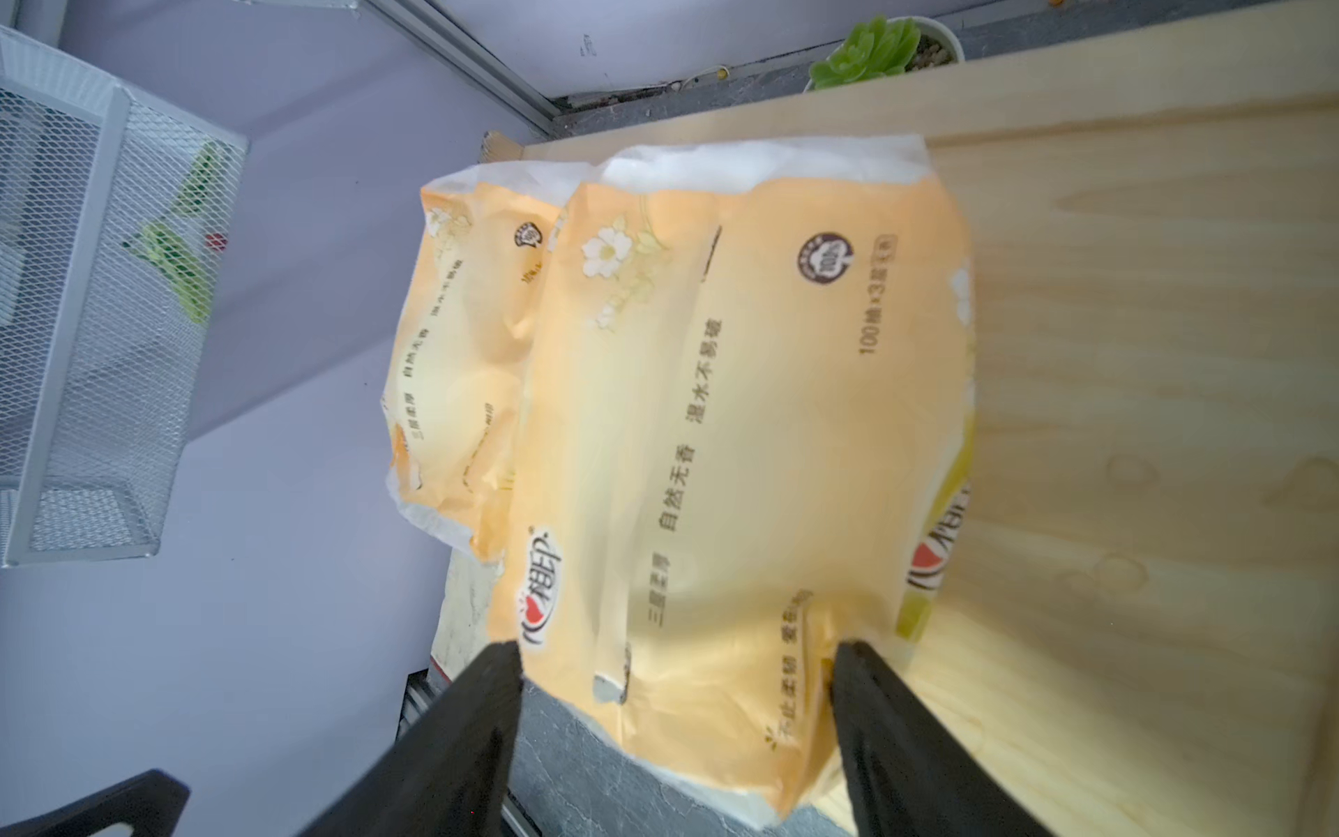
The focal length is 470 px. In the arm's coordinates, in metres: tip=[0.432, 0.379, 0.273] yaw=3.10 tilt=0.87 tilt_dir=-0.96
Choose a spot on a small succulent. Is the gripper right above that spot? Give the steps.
Small succulent: pixel (878, 42)
Where the gripper would land: (675, 674)
Error right in the image ≈ 0.023 m
Error up in the image ≈ 0.256 m
Image right, in the arm's axes = (cos(yaw), sin(yaw)) = (cos(3.10), sin(3.10)) = (-0.999, 0.042)
Image up, in the arm's axes = (-sin(yaw), cos(yaw)) = (-0.042, -0.999)
Move = error right × image right + error up × image up = 0.023 × (-0.999, 0.042) + 0.256 × (-0.042, -0.999) = (-0.034, -0.255) m
Goal = tip + move = (0.432, 0.379) + (-0.034, -0.255) = (0.398, 0.124) m
Distance to move = √((-0.034)² + (-0.255)²) = 0.257 m
Lined up (within 0.02 m)? 0.257 ≥ 0.02, so no
